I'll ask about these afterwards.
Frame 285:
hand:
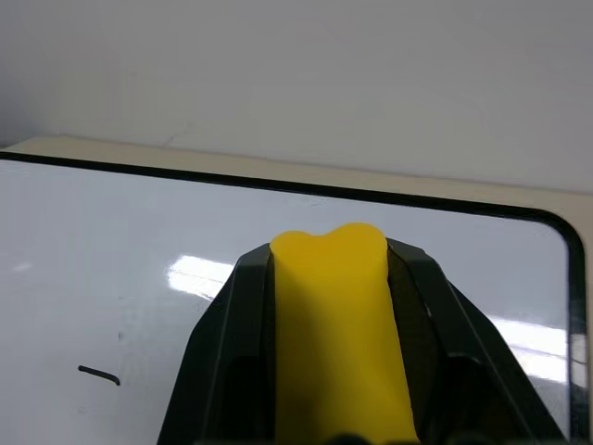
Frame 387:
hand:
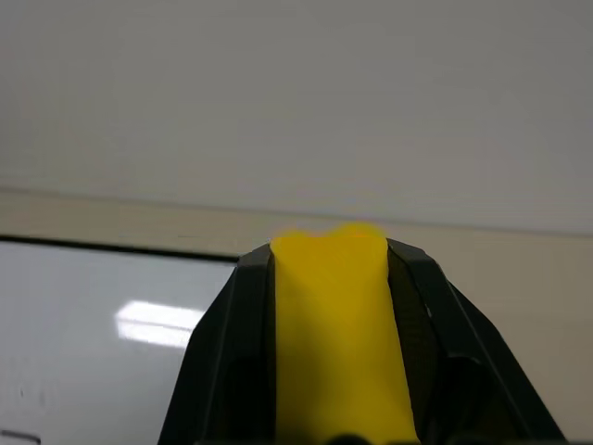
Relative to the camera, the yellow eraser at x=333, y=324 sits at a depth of 8.3 centimeters.
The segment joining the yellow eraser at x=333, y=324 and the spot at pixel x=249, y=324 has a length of 2.7 centimeters.
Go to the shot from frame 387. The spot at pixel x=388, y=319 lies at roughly 8.4 centimeters from the camera.
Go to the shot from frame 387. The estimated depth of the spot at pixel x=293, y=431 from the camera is 7.5 centimeters.
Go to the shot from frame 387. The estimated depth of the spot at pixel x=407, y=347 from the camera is 7.7 centimeters.
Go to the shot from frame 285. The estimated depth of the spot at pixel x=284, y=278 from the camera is 8.9 centimeters.
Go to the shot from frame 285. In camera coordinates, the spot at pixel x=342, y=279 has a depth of 8.7 centimeters.
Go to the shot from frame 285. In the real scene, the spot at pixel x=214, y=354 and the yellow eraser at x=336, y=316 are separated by 3.2 centimeters, point to point.
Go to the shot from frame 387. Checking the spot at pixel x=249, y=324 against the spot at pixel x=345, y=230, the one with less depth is the spot at pixel x=249, y=324.
